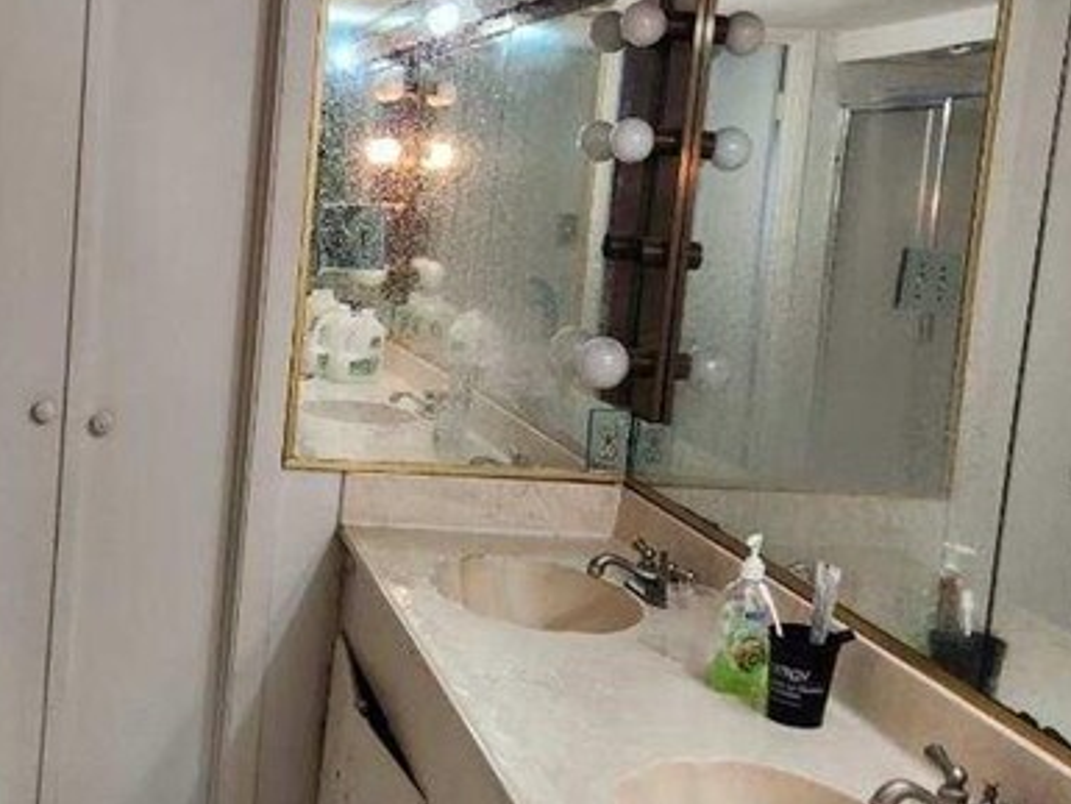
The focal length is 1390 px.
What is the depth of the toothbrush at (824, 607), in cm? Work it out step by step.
Edges: (827, 562), (821, 644)
Physical size across the view ~ 10.4 cm
Size in pixels = sqrt((827 - 821)**2 + (644 - 562)**2) = 82 px
Depth = focal length * physical size / size in pixels = 1390 * 10.4 / 82 = 176.3 cm
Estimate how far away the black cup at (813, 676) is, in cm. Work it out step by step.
Edges: (808, 624), (808, 731)
Physical size across the view ~ 13.3 cm
Size in pixels = 731 - 624 = 107 px
Depth = focal length * physical size / size in pixels = 1390 * 13.3 / 107 = 172.8 cm
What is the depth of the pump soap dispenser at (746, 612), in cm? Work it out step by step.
Edges: (761, 536), (733, 698)
Physical size across the view ~ 21.7 cm
Size in pixels = sqrt((761 - 733)**2 + (698 - 536)**2) = 164 px
Depth = focal length * physical size / size in pixels = 1390 * 21.7 / 164 = 183.9 cm
